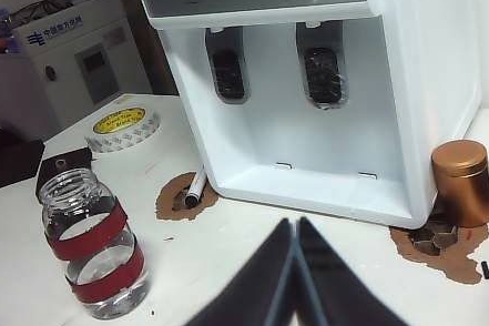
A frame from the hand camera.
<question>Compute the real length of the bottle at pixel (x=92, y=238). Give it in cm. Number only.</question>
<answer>14</answer>
